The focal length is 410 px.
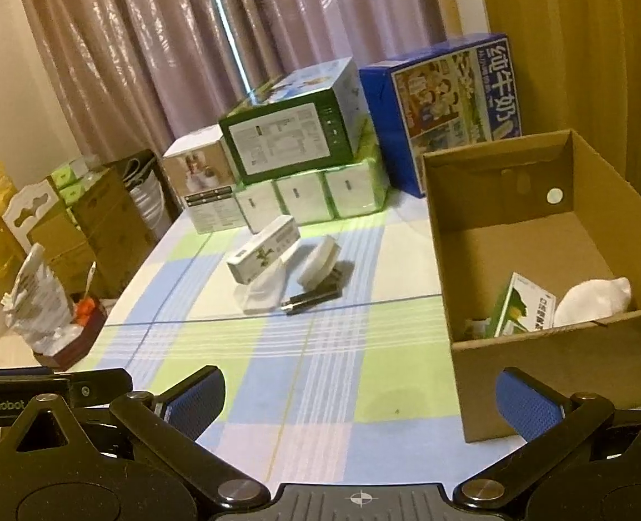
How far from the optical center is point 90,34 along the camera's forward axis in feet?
5.001

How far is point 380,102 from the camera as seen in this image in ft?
2.073

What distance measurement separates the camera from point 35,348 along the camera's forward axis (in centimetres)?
111.7

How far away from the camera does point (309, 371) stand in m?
0.462

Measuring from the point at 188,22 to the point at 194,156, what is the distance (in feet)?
3.647

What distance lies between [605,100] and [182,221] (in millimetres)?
984

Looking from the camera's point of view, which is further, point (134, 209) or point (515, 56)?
point (134, 209)

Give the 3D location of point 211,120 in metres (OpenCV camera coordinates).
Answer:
(-0.491, -0.619, 1.741)

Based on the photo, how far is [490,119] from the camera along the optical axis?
681mm

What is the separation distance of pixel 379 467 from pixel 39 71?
7.702 feet

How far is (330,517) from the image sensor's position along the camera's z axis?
0.051 meters

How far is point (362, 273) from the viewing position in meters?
0.577

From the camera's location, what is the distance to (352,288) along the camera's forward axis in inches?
21.90

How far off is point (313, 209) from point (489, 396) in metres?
0.490

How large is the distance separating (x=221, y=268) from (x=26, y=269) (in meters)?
0.887

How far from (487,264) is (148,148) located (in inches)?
68.62

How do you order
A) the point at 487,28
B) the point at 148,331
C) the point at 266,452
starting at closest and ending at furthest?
the point at 266,452 < the point at 148,331 < the point at 487,28

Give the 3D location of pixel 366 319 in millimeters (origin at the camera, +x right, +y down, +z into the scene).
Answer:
(56, 72, 502)

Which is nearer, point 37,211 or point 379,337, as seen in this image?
point 379,337

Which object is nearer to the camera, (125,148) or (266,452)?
(266,452)

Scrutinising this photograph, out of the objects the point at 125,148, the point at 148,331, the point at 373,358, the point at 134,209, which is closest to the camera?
the point at 373,358

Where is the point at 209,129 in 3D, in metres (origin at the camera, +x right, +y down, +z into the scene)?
(-0.222, -0.256, 0.772)

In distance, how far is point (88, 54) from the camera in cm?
158.9
